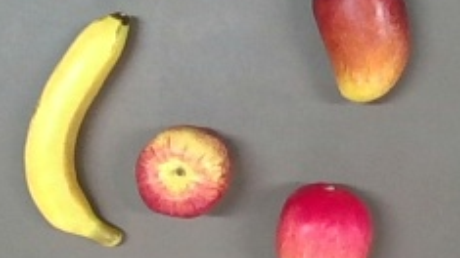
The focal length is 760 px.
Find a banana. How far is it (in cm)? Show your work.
Location: (91, 57)
Endpoints: (72, 234), (79, 35)
Span in pixels = √((79 − 72)² + (234 − 35)²) = 199 px
Actual span ≈ 16.4 cm
Distance from the camera = focal length × actual span / span in pixels = 760 × 16.4 / 199 = 62.6 cm
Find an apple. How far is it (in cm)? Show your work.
Location: (186, 161)
Endpoints: (136, 172), (230, 172)
Span in pixels = 230 − 136 = 94 px
Actual span ≈ 7.2 cm
Distance from the camera = focal length × actual span / span in pixels = 760 × 7.2 / 94 = 58.2 cm
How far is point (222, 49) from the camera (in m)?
0.62
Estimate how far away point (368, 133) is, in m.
0.61
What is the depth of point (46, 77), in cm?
64.7
